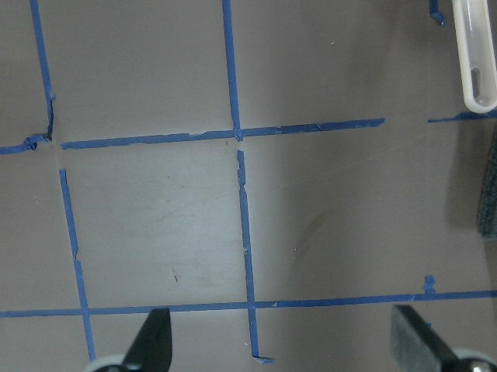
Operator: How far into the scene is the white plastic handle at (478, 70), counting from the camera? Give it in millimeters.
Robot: 424 millimetres
